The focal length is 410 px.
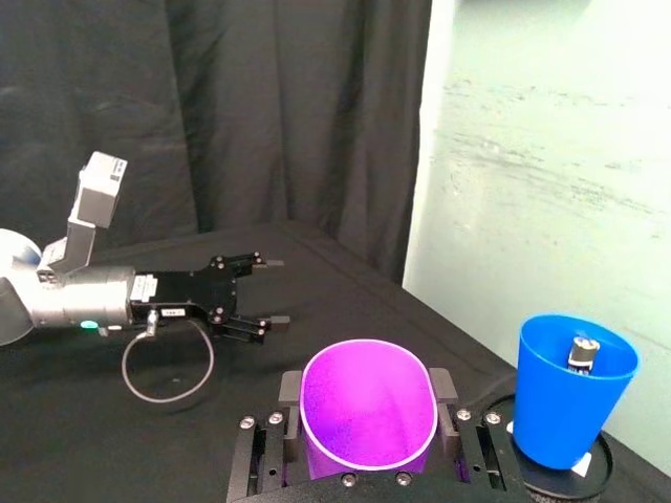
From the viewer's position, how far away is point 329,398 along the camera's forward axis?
169 mm

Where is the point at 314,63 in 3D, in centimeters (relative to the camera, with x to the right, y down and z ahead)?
(-4.0, -36.7, 80.0)

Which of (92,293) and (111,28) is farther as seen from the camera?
(111,28)

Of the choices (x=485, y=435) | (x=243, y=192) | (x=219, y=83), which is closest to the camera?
(x=485, y=435)

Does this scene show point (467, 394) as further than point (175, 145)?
No

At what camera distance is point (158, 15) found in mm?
653

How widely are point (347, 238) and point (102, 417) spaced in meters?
0.677

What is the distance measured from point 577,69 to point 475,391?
20.79 inches

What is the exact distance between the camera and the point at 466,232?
90.8 centimetres

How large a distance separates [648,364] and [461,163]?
48.9 cm

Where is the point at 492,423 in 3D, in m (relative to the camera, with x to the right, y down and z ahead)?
(0.052, 0.057, 0.135)

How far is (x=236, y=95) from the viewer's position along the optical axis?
0.771m

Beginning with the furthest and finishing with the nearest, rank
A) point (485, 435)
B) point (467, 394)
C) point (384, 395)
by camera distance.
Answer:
point (467, 394), point (384, 395), point (485, 435)

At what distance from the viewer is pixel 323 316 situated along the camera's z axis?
58.6cm

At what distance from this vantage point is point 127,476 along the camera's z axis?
13.90 inches

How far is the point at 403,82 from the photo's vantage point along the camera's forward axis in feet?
2.841

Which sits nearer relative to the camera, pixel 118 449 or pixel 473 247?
pixel 118 449

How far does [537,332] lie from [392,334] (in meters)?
0.289

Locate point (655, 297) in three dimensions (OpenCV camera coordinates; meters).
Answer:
(0.480, 0.068, 0.611)

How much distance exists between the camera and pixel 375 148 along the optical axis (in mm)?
921

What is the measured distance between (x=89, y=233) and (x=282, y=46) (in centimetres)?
58.6

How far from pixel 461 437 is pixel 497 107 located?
77.3cm

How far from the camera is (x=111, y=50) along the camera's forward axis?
0.648 metres
